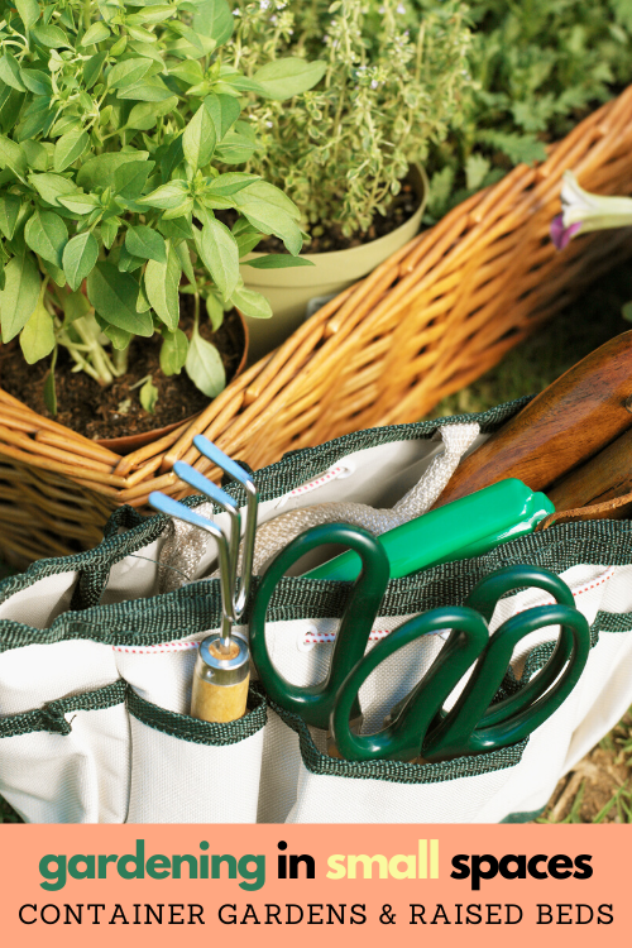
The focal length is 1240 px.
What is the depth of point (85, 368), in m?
0.764
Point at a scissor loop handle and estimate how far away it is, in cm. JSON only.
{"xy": [349, 625], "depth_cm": 56.2}
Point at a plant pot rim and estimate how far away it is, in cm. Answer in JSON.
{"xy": [349, 252], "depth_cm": 79.2}
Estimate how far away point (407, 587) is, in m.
0.587
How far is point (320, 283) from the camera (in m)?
0.803
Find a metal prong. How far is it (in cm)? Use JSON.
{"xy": [250, 511], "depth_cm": 52.8}
